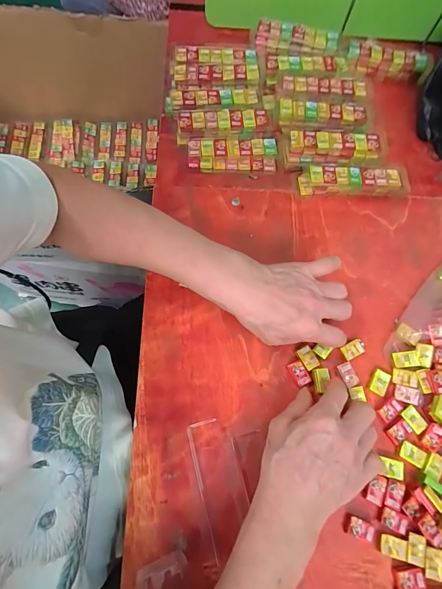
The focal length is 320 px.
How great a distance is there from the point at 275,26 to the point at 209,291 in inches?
17.39

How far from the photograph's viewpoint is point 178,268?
292 millimetres

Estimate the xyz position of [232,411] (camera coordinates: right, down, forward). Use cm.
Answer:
(1.2, 12.3, 34.1)

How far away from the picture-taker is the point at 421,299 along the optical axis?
0.395 metres

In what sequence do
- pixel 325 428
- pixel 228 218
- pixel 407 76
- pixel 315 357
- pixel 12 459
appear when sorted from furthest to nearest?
1. pixel 407 76
2. pixel 228 218
3. pixel 315 357
4. pixel 325 428
5. pixel 12 459

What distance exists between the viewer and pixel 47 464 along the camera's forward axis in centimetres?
25.8

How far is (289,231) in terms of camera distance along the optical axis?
420 millimetres

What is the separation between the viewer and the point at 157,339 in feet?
1.189

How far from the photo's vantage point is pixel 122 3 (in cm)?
88.1

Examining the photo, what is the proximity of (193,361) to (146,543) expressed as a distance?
0.170 m

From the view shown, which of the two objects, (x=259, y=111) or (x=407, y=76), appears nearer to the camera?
(x=259, y=111)

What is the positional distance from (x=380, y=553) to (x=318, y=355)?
0.190 m

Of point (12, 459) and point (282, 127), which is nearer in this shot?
point (12, 459)

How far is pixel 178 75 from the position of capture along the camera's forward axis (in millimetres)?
466

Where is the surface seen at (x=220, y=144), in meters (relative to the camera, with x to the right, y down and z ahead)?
(-0.001, -0.200, 0.434)

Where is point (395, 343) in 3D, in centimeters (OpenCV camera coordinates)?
(20.0, 5.7, 37.1)

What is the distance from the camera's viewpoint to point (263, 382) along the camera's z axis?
1.161ft

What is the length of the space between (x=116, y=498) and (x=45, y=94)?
85.0cm

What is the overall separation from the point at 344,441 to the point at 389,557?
139 mm

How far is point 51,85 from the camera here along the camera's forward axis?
2.409ft

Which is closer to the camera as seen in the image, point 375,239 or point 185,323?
point 185,323

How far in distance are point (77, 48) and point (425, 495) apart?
0.920m

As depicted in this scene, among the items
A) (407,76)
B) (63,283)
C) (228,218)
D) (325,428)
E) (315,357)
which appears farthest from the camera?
(63,283)
